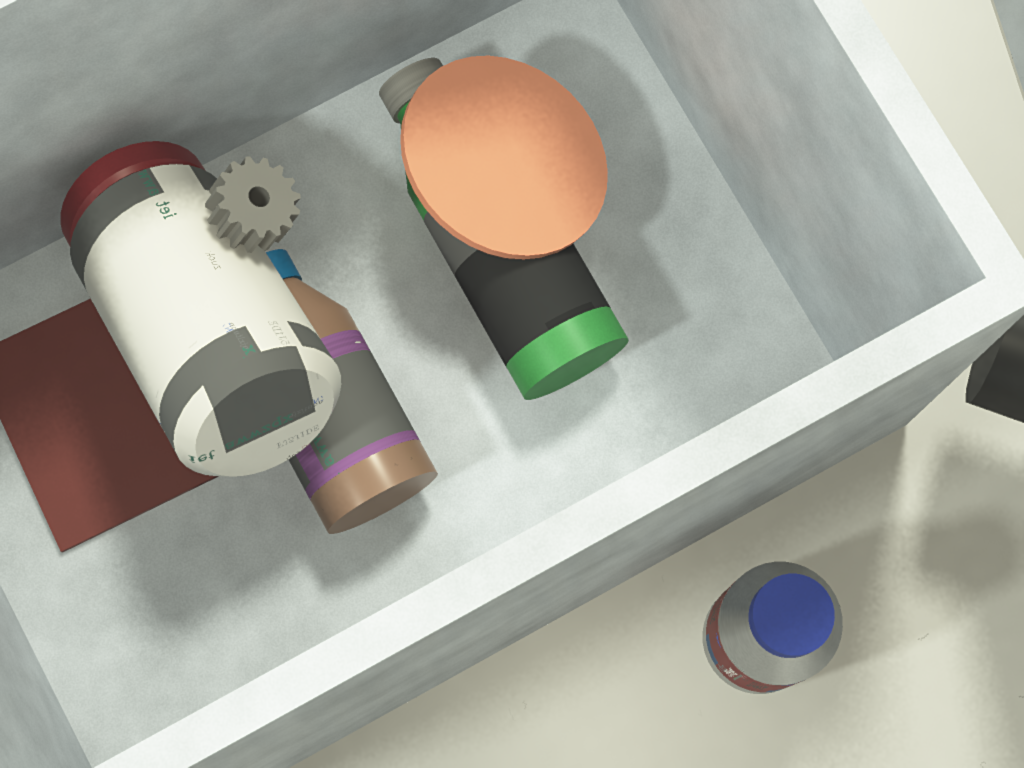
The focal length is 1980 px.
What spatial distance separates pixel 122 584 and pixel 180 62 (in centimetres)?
22.0

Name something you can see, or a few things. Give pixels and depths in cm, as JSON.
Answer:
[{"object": "bottle", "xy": [772, 628], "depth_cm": 72.2}, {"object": "jar", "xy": [197, 314], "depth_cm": 72.7}]

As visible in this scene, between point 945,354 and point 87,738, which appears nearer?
point 945,354

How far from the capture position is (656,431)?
0.838 meters

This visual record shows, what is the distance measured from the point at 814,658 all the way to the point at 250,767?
0.212 metres

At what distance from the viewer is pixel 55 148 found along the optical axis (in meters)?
0.767

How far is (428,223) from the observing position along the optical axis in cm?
82.5

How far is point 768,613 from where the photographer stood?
28.47 inches

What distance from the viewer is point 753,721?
32.13 inches

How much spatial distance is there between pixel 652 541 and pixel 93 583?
0.823 feet

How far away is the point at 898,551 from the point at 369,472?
0.744 ft

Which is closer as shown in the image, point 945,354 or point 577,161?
point 945,354

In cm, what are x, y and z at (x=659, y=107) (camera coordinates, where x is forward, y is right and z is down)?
(86.8, 6.5, -12.1)

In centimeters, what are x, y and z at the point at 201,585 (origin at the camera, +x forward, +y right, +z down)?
(82.4, -12.9, 8.4)

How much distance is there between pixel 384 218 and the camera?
0.857 m

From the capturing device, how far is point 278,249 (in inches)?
32.21

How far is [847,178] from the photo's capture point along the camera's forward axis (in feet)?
2.318

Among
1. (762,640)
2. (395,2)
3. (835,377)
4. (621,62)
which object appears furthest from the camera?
(621,62)
